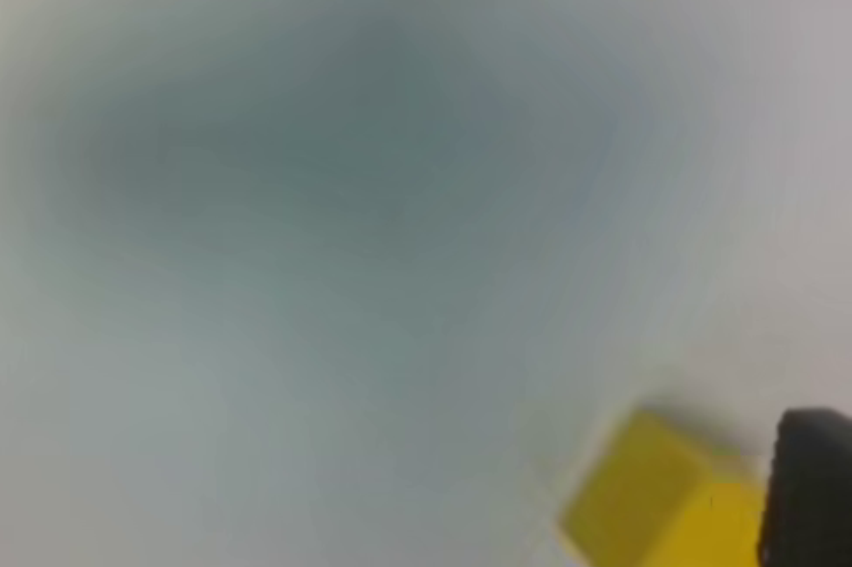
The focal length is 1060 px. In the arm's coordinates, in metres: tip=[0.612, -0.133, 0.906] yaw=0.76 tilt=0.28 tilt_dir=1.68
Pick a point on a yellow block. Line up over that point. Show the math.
Yellow block: pixel (659, 510)
Spot straight below the gripper: (185, 227)
Offset right in the picture ≈ 0.124 m
Offset up in the picture ≈ -0.078 m
Picture right, in the arm's axes = (cos(yaw), sin(yaw)) = (cos(0.76), sin(0.76)) = (0.725, 0.689)
Picture up, in the arm's axes = (-sin(yaw), cos(yaw)) = (-0.689, 0.725)
Move = offset right · picture right + offset up · picture up = 0.124 · (0.725, 0.689) + (-0.078) · (-0.689, 0.725) = (0.144, 0.029) m
New position = tip + move = (0.612, -0.133) + (0.144, 0.029) = (0.756, -0.104) m
Length of the move = √(0.144² + 0.029²) = 0.147 m
Already lined up (within 0.02 m)? 0.147 ≥ 0.02, so no
